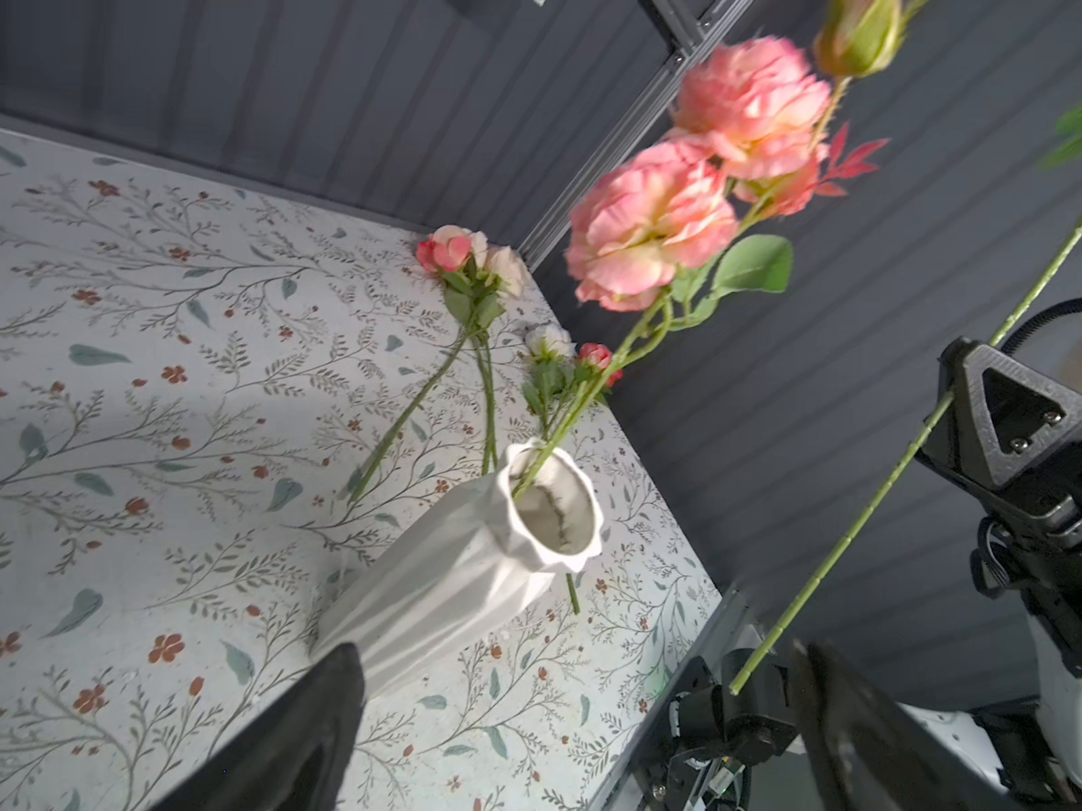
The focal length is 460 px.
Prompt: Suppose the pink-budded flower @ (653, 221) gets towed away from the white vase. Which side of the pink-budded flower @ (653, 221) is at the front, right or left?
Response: right

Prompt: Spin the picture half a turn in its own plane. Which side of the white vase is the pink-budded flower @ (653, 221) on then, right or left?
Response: left

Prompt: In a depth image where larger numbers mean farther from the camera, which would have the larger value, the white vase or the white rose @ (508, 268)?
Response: the white rose

